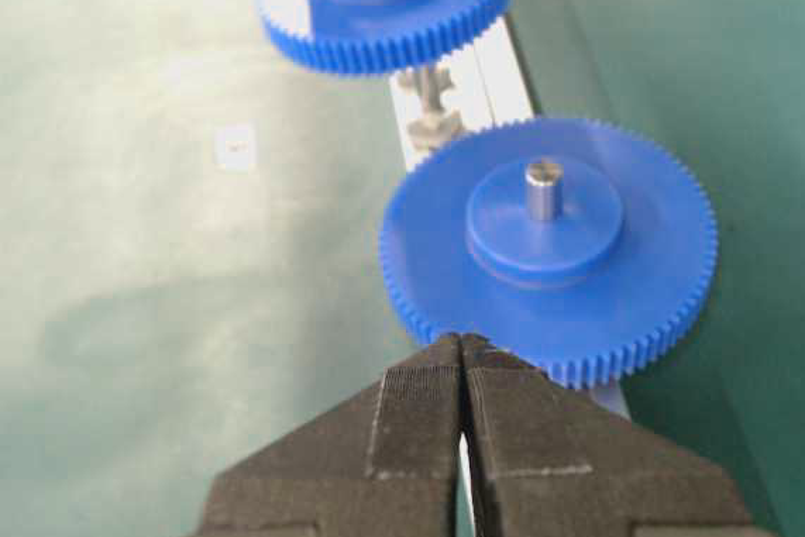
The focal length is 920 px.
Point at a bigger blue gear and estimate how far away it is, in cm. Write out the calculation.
Pixel: (590, 292)
Edge pixels: (392, 198), (708, 289)
Span in the image = sqrt((708 - 392)^2 + (289 - 198)^2) = 329 px
True span ≈ 11.8 cm
Depth = focal length * true span / span in the image = 920 * 11.8 / 329 = 33.0 cm
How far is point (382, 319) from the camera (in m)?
0.369
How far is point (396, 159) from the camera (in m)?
0.421
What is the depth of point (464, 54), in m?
0.430
